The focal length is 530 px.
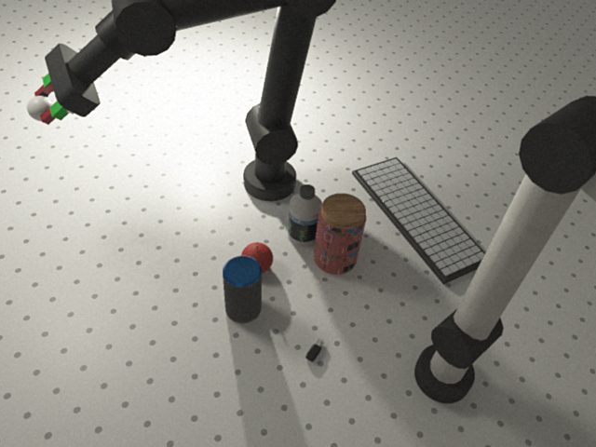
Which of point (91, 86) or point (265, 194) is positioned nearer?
point (91, 86)

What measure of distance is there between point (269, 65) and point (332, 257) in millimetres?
377

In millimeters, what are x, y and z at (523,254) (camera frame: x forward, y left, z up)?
(612, -270, -37)

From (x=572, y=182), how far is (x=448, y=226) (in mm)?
640

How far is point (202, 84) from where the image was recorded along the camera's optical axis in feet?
4.797

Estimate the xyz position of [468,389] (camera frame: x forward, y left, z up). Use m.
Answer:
(0.866, -0.287, -0.279)

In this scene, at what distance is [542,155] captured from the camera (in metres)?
0.512

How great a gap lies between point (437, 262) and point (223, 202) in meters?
0.477

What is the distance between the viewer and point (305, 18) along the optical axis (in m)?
0.897

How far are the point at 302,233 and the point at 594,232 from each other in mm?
685

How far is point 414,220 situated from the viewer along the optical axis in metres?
1.144

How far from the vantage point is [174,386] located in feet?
2.887

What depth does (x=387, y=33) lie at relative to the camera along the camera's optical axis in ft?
5.675

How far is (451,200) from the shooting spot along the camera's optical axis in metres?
1.215

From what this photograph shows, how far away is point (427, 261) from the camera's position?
3.517 feet

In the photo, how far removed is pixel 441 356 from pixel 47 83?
79.6 cm

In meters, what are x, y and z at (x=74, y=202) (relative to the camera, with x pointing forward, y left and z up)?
(1.141, 0.468, 0.044)

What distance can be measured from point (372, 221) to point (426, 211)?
4.90 inches

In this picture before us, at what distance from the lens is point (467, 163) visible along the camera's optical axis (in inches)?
51.57
